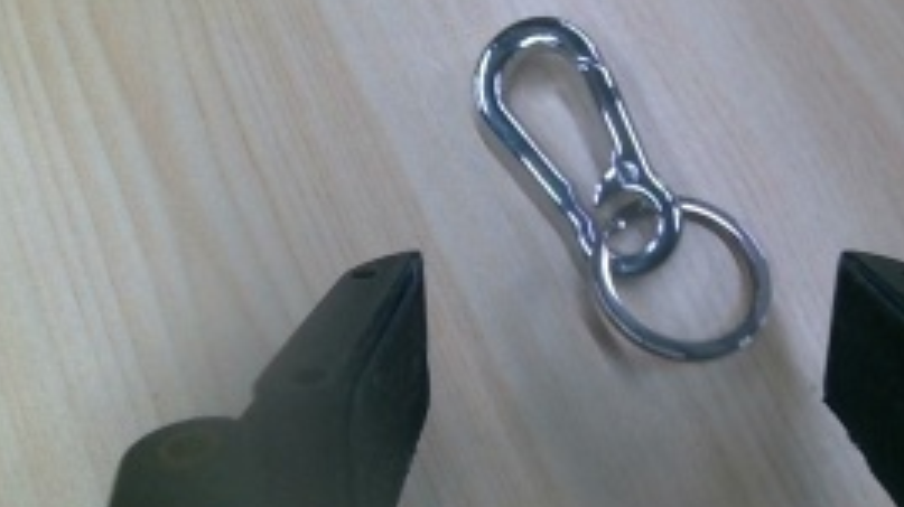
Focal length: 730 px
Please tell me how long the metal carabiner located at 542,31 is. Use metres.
approx. 0.050 metres

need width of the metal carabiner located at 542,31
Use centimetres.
approx. 1.9 centimetres

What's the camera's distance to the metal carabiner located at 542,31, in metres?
approx. 0.132 metres

